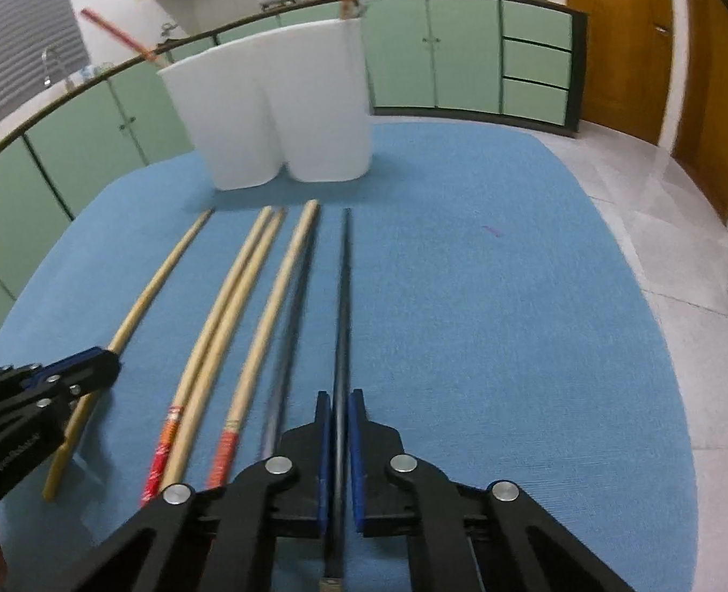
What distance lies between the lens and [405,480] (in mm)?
69

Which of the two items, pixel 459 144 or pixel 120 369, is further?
pixel 459 144

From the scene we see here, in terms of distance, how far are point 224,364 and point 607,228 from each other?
0.837 feet

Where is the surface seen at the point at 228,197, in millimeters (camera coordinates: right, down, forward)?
(-111, -84, 251)

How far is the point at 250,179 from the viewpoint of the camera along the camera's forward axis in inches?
9.74

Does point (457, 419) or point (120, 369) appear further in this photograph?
point (120, 369)

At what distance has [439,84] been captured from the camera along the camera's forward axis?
1516 millimetres

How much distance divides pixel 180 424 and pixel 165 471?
0.075 ft

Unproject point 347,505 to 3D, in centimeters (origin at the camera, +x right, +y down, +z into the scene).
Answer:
(-0.4, 7.3, 9.9)

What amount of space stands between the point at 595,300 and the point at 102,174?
1683 millimetres

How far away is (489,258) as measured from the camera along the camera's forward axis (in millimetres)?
171

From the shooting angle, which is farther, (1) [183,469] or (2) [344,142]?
(2) [344,142]

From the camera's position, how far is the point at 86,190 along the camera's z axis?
39.50 inches

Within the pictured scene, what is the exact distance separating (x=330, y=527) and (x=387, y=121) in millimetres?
1901

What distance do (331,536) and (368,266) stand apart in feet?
0.426

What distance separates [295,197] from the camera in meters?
0.234

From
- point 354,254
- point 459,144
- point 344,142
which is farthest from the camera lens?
point 459,144

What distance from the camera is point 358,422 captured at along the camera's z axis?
9.7 centimetres

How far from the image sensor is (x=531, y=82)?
1324mm

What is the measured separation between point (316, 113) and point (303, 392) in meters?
0.175

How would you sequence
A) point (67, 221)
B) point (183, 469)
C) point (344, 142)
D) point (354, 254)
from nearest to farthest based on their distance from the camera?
point (183, 469)
point (354, 254)
point (344, 142)
point (67, 221)

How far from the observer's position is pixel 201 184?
28.1 centimetres

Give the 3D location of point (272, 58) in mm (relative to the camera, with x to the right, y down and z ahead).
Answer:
(-54, -152, 163)
